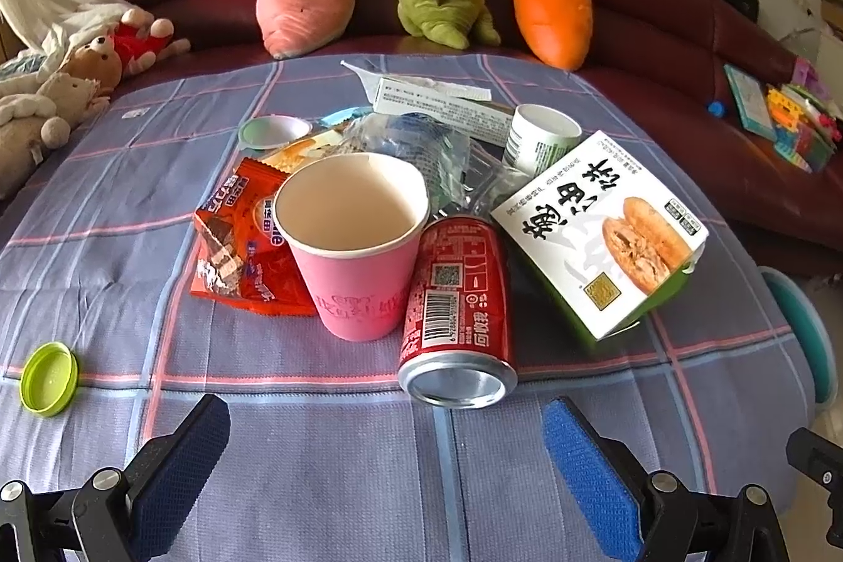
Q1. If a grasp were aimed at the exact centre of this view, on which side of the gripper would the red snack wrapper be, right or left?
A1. Left

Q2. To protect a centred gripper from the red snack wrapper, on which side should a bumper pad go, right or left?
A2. Left

